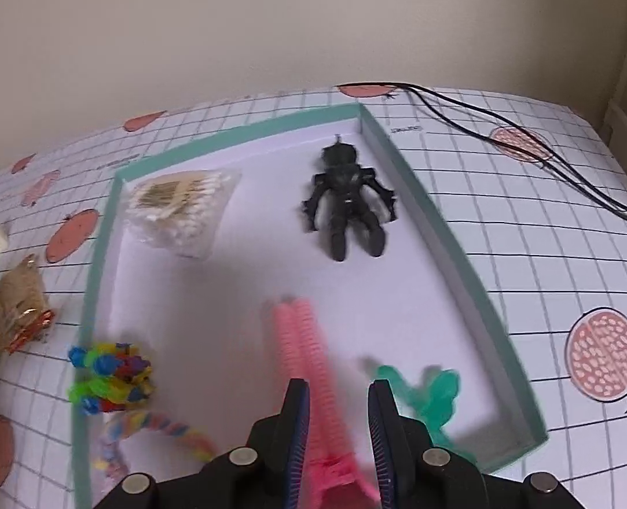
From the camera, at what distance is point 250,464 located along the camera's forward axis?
0.233 feet

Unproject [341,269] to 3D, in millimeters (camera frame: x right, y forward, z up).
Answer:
(17, 215, -9)

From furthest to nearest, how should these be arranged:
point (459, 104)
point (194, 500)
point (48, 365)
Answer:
point (459, 104)
point (48, 365)
point (194, 500)

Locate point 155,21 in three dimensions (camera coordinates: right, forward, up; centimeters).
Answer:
(-20.6, 35.5, 30.8)

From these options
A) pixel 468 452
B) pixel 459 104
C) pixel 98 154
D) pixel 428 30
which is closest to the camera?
pixel 468 452

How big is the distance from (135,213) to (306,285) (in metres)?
0.133

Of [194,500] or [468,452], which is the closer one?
[194,500]

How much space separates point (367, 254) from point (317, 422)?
0.112m

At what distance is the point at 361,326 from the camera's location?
19.0 centimetres

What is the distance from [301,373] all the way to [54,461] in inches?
7.17

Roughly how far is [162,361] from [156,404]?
26mm

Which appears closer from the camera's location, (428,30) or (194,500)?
(194,500)

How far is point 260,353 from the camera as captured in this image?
18.7 centimetres

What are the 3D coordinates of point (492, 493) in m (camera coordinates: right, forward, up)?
(0.041, 0.060, -0.054)

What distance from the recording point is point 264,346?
19.0cm

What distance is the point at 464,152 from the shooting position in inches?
11.08

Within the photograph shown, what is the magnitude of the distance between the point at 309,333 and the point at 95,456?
0.142 metres

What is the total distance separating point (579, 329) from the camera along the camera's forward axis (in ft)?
0.554

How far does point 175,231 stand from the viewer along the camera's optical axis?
0.223 m

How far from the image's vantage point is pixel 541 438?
0.378 ft

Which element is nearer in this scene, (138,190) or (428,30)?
(138,190)

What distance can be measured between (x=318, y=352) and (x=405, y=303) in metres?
0.064

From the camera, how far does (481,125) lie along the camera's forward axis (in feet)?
1.004
